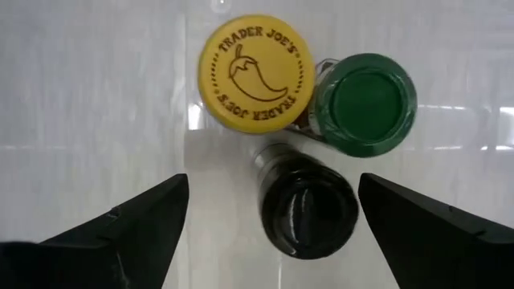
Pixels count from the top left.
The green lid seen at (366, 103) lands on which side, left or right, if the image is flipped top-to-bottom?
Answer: right
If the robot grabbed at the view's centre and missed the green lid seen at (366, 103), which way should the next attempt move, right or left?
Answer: right
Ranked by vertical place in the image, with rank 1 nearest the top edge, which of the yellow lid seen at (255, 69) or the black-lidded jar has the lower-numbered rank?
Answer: the yellow lid
